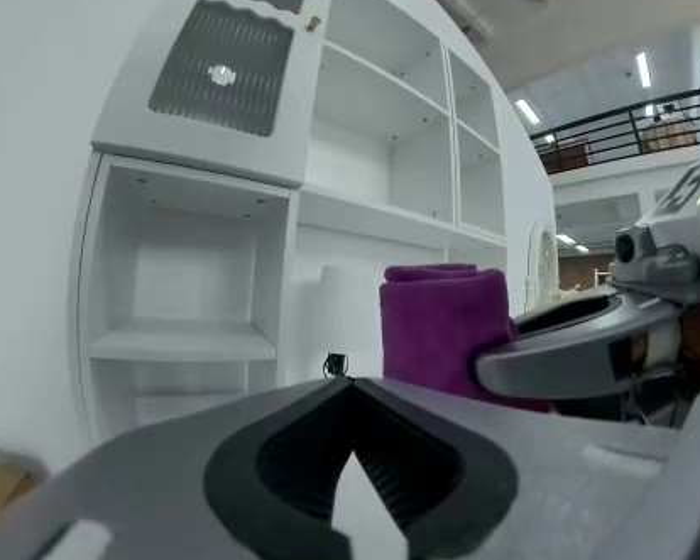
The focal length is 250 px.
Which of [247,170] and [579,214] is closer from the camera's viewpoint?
[247,170]

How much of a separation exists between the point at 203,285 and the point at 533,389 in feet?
1.90

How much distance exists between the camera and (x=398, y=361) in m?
0.15

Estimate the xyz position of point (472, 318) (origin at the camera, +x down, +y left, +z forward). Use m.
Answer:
(0.021, -0.063, 0.126)

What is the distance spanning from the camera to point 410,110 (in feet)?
1.87

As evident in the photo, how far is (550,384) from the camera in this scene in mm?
92

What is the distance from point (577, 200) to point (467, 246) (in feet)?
11.95

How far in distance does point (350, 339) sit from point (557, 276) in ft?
6.49

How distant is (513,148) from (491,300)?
1.77 metres

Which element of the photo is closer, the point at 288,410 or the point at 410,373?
the point at 288,410

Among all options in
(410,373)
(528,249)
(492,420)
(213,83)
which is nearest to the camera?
(492,420)

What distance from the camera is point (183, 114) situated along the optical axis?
10.21 inches

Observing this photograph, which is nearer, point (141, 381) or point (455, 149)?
point (141, 381)

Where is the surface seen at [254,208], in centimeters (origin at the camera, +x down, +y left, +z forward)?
(-12.7, 17.4, 43.5)

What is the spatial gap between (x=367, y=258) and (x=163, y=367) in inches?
23.28

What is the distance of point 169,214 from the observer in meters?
0.46

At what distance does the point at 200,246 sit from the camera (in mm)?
505

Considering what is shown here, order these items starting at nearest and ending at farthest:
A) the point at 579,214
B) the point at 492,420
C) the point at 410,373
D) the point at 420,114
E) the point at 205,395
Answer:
the point at 492,420
the point at 410,373
the point at 205,395
the point at 420,114
the point at 579,214

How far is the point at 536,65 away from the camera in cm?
296.5

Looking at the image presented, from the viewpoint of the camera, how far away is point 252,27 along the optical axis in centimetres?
28.9

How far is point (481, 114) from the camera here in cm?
76.2

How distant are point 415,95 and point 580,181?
12.870ft

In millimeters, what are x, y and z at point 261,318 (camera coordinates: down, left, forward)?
(75, 166, 468)
